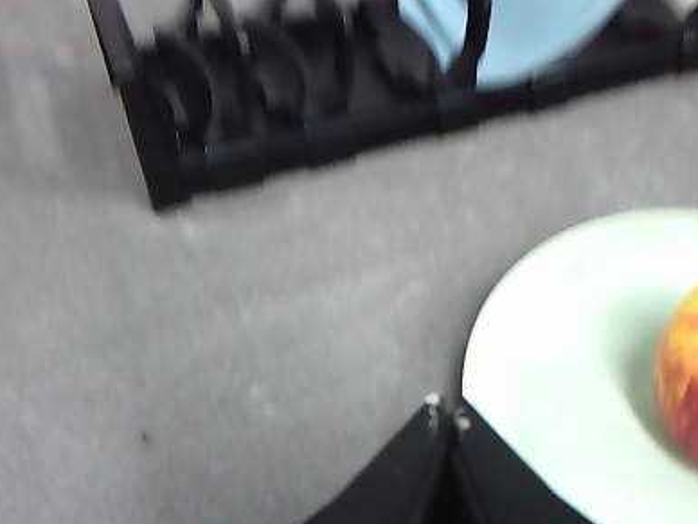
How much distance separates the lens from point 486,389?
0.974ft

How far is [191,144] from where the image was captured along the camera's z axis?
0.396m

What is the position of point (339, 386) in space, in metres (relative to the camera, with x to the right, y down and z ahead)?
(-0.004, 0.049, 0.324)

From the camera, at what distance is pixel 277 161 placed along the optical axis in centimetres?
40.4

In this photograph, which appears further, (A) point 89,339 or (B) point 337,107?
(B) point 337,107

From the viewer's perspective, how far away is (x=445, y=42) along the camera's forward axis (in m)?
0.458

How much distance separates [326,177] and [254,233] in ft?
0.164

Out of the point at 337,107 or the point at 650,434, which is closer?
the point at 650,434

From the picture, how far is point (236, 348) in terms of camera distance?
33.8cm

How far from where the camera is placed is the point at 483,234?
378 mm

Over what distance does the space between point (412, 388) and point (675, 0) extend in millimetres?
314

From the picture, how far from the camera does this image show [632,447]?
0.295 m

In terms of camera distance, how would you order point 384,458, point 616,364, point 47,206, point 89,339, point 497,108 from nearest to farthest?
point 384,458
point 616,364
point 89,339
point 47,206
point 497,108

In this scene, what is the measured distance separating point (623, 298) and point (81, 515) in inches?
8.85

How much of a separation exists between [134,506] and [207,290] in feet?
0.323

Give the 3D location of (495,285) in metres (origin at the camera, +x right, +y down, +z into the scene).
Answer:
(0.065, 0.010, 0.357)

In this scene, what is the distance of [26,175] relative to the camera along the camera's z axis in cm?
41.3

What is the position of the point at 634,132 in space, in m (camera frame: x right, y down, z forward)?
(0.154, -0.070, 0.428)

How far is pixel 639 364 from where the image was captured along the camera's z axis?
32.1 centimetres

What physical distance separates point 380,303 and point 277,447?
0.258 feet

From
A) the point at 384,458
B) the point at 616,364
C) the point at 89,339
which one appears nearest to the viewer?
the point at 384,458

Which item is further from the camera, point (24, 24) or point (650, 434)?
point (24, 24)
